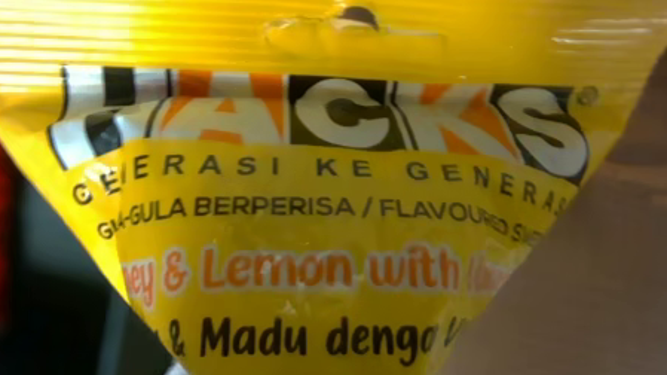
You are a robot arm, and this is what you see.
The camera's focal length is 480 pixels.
the camera and the surface at (389,329) less than 6 in apart?
yes

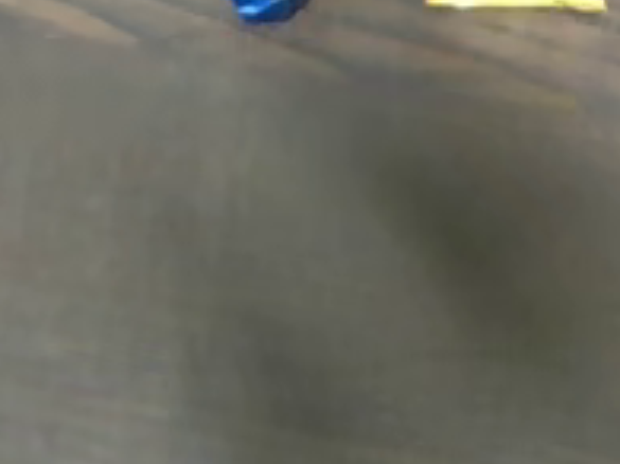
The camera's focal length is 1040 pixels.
the camera and the surface at (462,265) less than 6 in apart?
no

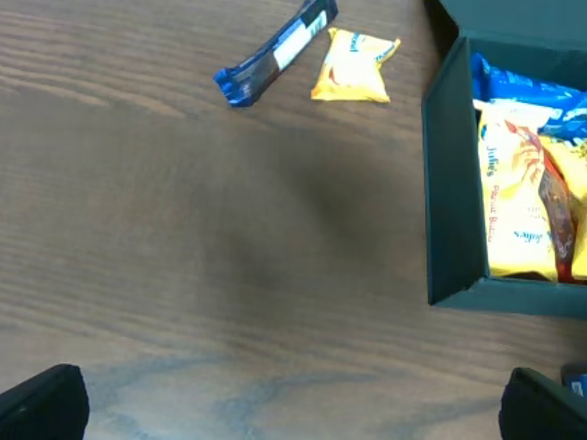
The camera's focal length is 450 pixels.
the camera and the surface at (215,71) less than 30 in apart?
yes

